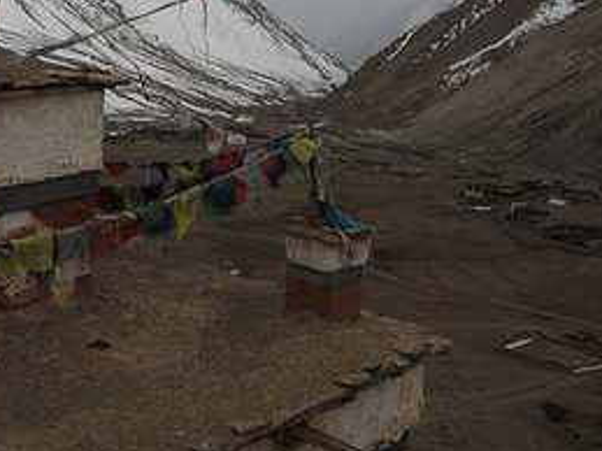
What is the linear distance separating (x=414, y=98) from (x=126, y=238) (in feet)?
213

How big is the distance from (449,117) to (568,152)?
17207mm

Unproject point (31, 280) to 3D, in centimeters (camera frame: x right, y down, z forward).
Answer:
(-251, 51, 739)

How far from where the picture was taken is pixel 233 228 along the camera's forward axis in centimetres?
2905

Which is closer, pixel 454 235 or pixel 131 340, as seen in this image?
pixel 131 340

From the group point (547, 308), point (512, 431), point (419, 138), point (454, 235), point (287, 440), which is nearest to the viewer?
point (287, 440)

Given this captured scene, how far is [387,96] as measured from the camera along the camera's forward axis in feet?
254

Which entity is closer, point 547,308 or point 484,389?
point 484,389

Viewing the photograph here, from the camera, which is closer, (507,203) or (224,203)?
(224,203)

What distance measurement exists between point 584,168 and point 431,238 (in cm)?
1535

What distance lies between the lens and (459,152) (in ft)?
160

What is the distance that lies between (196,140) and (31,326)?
46060 millimetres

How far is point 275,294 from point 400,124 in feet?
185

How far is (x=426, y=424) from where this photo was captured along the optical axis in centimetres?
1446

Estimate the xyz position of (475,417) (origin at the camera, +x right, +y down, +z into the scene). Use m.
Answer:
(2.86, 3.16, 14.89)

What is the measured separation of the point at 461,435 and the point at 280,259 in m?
11.3

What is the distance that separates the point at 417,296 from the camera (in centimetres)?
2209

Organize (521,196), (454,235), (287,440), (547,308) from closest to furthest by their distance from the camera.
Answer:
(287,440), (547,308), (454,235), (521,196)

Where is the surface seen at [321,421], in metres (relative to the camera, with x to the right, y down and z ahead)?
(0.12, 1.44, 6.41)

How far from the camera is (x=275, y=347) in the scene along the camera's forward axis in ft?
23.5

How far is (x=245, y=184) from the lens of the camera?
755 cm

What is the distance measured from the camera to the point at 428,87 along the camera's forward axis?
71027mm

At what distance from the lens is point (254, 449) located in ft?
19.4
